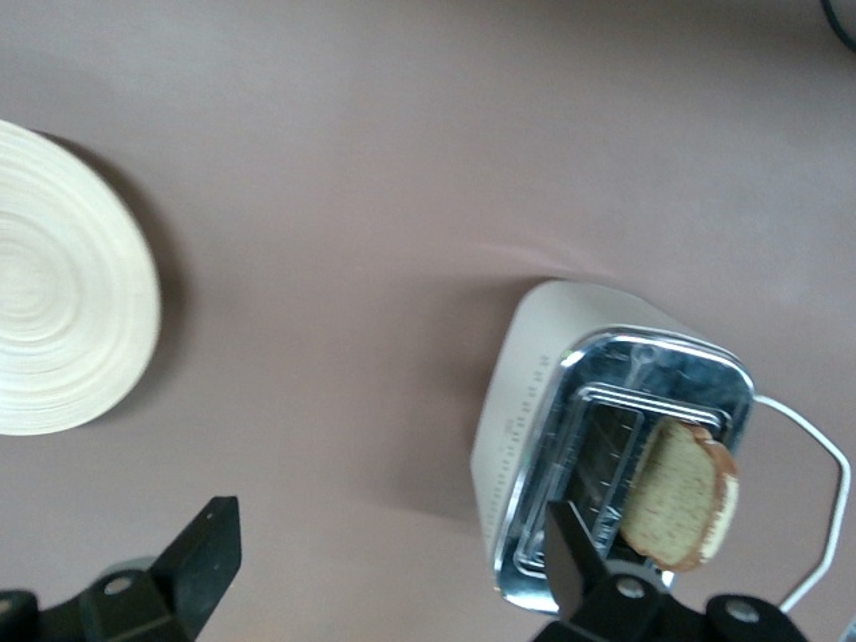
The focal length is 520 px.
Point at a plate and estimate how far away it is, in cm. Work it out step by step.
Pixel: (78, 274)
Edge pixels: (80, 162), (80, 424)
Apparent size = 424 - 162 = 262 px
Actual size: about 26.2 cm
Distance = focal length * actual size / apparent size = 520 * 26.2 / 262 = 52.0 cm
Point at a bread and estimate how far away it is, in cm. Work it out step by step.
Pixel: (682, 500)
Edge pixels: (656, 565), (707, 433)
Apparent size = sqrt((707 - 656)^2 + (565 - 433)^2) = 142 px
Actual size: about 10.4 cm
Distance = focal length * actual size / apparent size = 520 * 10.4 / 142 = 38.1 cm
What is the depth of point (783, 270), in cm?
52.3
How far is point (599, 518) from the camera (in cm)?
39.2
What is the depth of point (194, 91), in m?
0.456
